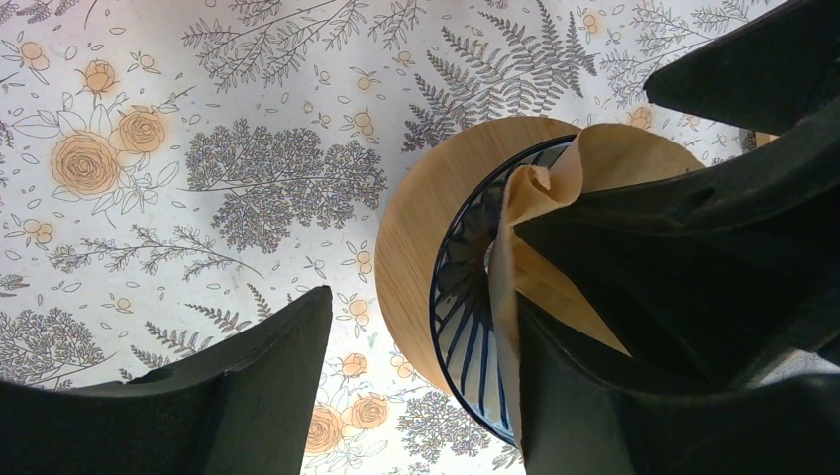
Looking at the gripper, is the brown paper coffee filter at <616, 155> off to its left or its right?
The answer is right.
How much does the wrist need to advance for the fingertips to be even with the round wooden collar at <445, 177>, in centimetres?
Around 4.1 centimetres to go.
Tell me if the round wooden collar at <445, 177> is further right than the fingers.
Yes
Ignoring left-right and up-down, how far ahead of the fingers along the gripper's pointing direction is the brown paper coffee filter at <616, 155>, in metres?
0.028 metres in the pointing direction.
